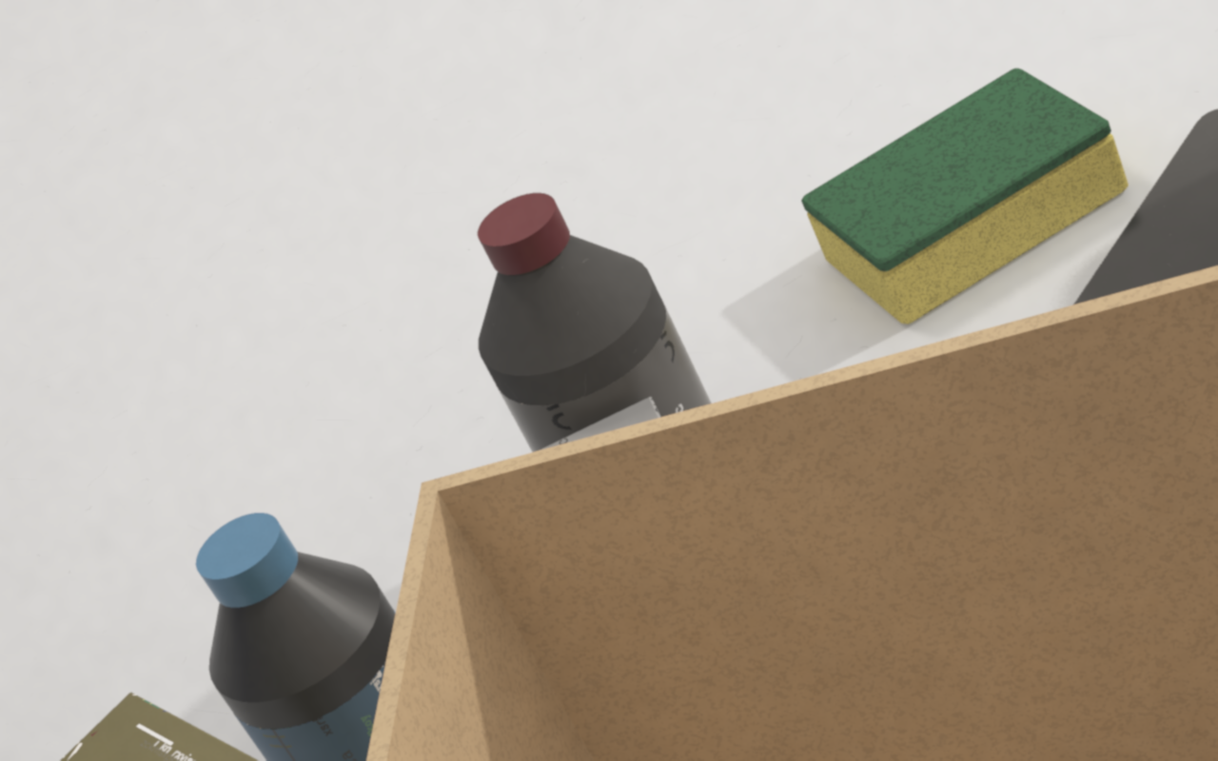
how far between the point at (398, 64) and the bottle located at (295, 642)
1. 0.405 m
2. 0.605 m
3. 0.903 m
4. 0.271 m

2

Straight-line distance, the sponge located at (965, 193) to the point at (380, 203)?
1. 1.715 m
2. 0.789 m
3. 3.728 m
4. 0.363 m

4

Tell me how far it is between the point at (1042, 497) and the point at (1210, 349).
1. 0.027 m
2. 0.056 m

2

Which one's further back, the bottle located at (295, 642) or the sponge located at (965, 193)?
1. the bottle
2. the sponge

2

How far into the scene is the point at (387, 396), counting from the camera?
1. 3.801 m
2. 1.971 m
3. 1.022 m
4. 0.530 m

3

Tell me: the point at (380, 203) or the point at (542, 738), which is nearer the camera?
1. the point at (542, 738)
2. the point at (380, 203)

1

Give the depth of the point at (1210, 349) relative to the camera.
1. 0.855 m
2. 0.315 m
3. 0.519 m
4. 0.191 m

3

